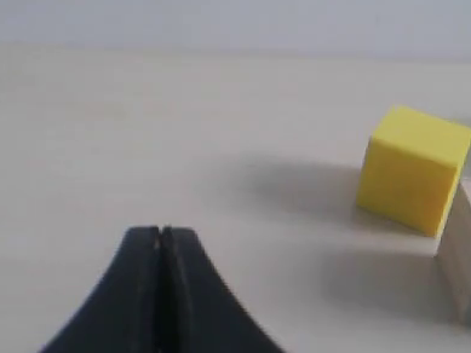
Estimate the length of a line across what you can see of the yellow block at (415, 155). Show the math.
Physical size ≈ 8.3 cm
Endpoints: (395, 219), (428, 115)
Apparent size = √((428 - 395)² + (219 - 115)²) = 109 px
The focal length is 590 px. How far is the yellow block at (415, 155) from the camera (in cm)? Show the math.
Distance from the camera = focal length · physical size / apparent size = 590 · 8.3 / 109 = 44.9 cm
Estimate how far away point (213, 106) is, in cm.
58.3
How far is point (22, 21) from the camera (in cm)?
67.4
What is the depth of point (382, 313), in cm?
36.8
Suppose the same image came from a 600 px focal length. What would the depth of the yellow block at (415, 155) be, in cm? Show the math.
Distance from the camera = focal length · physical size / apparent size = 600 · 8.3 / 109 = 45.7 cm
